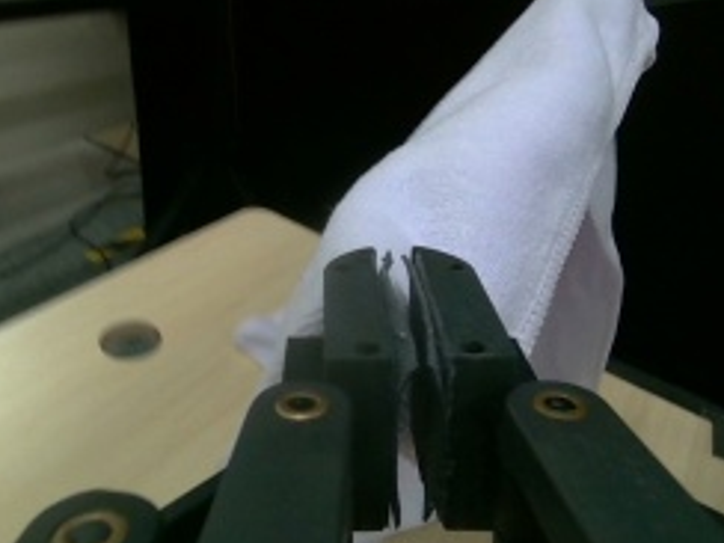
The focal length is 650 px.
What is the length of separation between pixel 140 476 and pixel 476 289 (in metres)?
0.39

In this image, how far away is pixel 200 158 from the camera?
1.51m

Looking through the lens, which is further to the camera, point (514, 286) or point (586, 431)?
point (514, 286)

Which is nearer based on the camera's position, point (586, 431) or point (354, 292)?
point (586, 431)

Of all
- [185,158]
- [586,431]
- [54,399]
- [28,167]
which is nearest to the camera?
[586,431]

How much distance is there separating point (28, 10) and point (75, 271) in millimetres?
751

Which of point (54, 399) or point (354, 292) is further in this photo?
point (54, 399)

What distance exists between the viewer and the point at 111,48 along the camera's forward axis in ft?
5.75

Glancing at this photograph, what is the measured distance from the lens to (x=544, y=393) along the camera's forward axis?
73 mm

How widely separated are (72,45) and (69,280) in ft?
2.02

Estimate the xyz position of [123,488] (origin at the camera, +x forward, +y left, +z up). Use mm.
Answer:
(411, 155, -140)

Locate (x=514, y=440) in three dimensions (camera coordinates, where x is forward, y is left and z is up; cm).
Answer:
(6.8, -1.6, -1.8)

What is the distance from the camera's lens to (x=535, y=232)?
0.13m

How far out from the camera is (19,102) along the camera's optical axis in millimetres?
1559

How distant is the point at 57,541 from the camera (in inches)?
2.13

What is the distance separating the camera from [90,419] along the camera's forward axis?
0.45m

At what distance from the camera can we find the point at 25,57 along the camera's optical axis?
5.008 ft

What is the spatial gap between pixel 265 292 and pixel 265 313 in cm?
3.1

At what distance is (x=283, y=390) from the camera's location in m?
0.07

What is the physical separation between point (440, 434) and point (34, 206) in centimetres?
203.3

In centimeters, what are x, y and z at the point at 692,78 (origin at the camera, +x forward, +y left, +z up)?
(101.7, -51.4, 30.1)

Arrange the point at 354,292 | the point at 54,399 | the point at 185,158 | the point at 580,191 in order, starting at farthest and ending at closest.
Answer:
the point at 185,158
the point at 54,399
the point at 580,191
the point at 354,292

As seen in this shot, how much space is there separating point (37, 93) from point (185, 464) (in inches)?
58.49
